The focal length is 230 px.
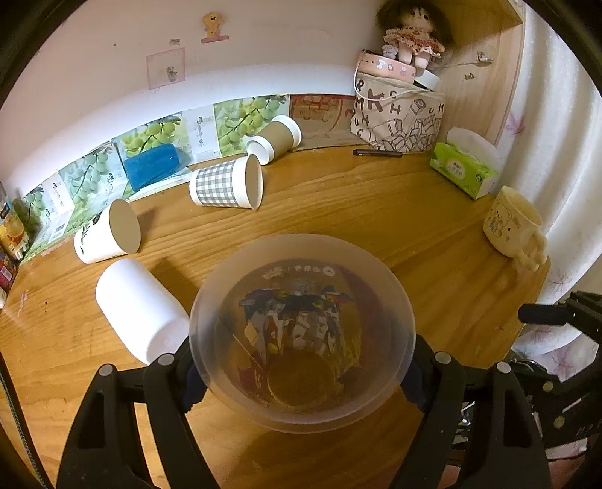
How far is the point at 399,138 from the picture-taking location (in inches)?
16.20

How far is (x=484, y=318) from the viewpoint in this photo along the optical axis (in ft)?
0.65

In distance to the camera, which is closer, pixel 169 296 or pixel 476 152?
pixel 169 296

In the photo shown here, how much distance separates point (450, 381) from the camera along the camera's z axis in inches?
2.22

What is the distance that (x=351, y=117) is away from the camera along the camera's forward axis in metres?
0.49

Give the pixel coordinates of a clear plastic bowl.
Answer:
[301,331]

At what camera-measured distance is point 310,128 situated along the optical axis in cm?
47.2

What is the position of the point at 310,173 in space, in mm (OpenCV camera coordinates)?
(15, -127, 364)

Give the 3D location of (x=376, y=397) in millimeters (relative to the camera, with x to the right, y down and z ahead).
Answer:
(25, 49, 64)

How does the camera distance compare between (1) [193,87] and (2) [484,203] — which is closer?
(1) [193,87]

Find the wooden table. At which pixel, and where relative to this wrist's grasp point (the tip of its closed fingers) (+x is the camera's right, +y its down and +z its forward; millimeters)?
[376, 210], offset (104, -92, 177)

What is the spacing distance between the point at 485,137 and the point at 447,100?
12.6 centimetres

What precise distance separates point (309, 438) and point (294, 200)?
278 mm

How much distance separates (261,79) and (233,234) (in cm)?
31.8

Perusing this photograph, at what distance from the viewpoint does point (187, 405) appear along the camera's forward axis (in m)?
0.06

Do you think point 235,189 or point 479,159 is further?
point 479,159

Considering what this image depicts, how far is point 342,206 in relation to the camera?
309 mm

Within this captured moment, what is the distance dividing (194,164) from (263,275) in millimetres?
382

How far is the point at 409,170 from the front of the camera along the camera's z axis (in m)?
0.40
